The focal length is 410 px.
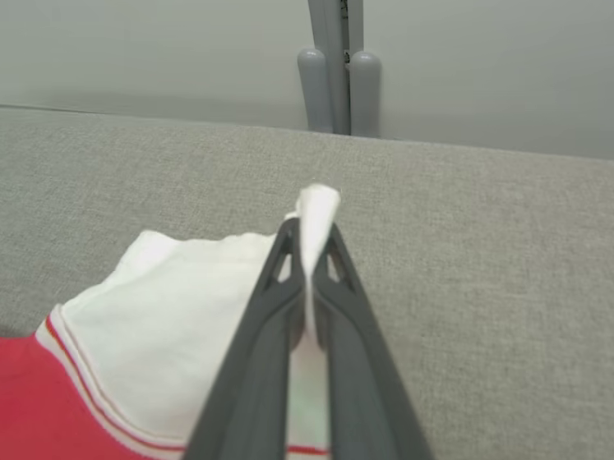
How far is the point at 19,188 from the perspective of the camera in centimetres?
28.1

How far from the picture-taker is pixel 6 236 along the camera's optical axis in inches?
10.01

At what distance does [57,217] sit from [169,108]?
464mm

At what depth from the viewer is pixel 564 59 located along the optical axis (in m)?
0.428

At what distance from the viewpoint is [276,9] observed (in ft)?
1.545

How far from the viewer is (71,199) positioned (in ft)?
0.879

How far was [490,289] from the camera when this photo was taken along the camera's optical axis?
20.0 cm

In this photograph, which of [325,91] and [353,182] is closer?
[353,182]

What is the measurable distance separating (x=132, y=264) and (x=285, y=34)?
16.79 inches

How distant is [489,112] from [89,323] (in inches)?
20.54

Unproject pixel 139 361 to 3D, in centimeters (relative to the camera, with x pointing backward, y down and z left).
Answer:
(-14.8, 4.7, 6.0)

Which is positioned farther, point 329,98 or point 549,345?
point 329,98

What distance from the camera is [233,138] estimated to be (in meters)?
0.292

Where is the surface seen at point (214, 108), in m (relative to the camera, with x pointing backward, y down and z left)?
(-0.648, -0.198, 0.151)

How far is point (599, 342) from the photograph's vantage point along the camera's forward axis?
0.180 meters

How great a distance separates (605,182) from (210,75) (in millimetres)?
519

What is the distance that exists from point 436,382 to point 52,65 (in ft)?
2.523

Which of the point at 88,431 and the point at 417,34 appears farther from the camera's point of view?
the point at 417,34

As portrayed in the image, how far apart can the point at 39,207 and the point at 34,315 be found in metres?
0.085

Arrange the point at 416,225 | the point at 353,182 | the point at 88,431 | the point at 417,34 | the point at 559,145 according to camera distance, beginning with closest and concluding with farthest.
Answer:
the point at 88,431 → the point at 416,225 → the point at 353,182 → the point at 417,34 → the point at 559,145

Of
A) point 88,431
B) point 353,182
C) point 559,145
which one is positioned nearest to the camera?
point 88,431

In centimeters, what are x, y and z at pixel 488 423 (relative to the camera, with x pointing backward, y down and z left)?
(-16.8, 8.0, -7.5)

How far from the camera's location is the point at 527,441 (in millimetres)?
163
